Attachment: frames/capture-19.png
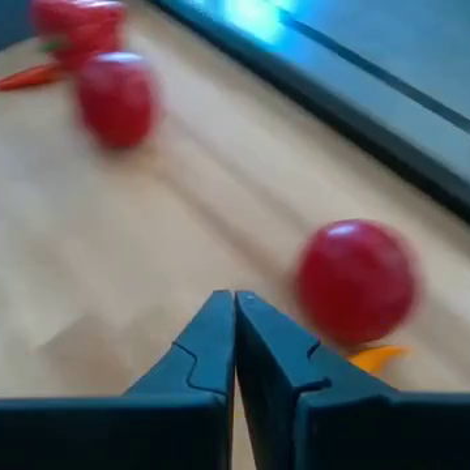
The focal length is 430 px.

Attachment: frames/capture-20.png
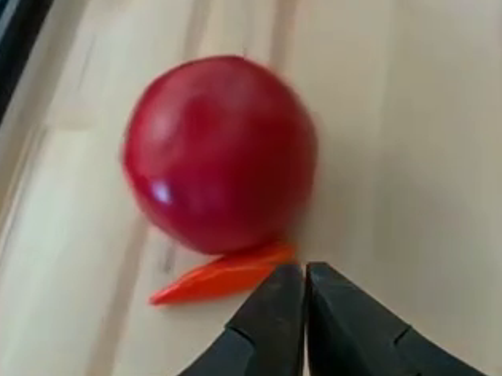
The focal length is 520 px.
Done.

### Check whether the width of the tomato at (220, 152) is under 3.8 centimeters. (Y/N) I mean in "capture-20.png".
N

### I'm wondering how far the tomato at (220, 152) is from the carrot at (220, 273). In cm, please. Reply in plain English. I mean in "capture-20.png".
That's roughly 5.1 centimeters.

